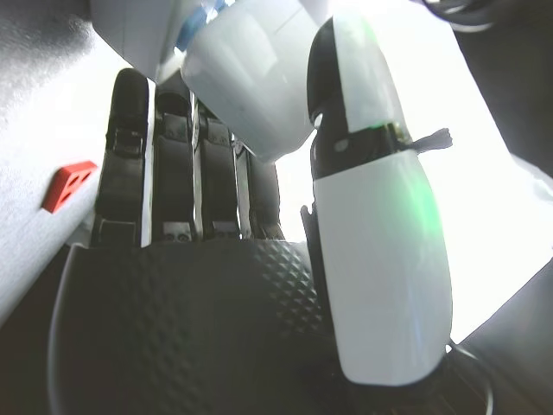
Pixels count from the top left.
Along the viewing direction, how far away is the point at 55,202? Give it in millimeters.
=> approx. 229 millimetres
Which has the larger distance to the camera, the point at 517,371 or the point at 88,213?
=> the point at 517,371
So how far away from us is the point at 71,177 in this picture? Give it in millimeters.
=> approx. 218 millimetres
How far is the point at 71,177 away from the point at 517,371? Give it in millimeters.
=> approx. 2052 millimetres
